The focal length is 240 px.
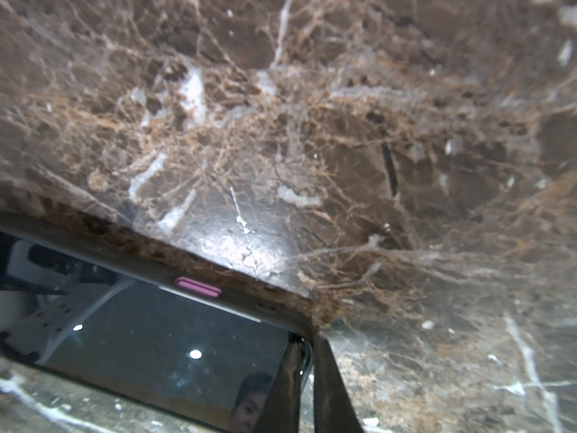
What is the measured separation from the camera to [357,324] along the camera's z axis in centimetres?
9.7

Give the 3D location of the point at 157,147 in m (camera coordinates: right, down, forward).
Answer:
(-0.046, -0.023, 0.091)

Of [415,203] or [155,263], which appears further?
[155,263]

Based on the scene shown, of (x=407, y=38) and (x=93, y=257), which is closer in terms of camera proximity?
(x=407, y=38)

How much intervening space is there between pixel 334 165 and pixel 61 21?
0.324 ft

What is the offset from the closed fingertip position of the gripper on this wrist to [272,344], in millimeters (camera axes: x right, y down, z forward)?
(-13, -1, 4)

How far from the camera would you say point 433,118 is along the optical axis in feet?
0.23

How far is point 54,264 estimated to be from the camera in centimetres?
10.6

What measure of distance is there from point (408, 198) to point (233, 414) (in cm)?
11.8

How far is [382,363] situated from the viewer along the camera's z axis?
100mm

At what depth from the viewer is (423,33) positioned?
0.06 m

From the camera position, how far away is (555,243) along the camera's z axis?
0.233ft

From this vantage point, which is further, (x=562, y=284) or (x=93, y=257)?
(x=93, y=257)

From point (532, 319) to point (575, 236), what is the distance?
0.103ft

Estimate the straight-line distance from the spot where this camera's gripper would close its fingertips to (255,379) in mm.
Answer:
29

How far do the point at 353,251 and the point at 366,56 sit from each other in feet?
0.19

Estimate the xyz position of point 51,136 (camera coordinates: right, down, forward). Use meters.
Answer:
(-0.089, -0.028, 0.099)

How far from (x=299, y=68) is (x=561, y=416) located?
16.2 cm

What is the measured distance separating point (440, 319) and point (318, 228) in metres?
0.06

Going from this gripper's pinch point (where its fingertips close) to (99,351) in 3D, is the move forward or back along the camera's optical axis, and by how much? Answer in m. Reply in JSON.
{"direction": "forward", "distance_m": 0.024}

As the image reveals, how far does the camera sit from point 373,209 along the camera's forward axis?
8.1 centimetres

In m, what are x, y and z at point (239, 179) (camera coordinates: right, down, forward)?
(-0.017, -0.012, 0.088)

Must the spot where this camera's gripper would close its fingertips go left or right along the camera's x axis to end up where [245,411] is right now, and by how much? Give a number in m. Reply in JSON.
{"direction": "left", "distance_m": 0.026}

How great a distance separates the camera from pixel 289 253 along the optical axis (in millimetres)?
93

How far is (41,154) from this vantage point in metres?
0.10
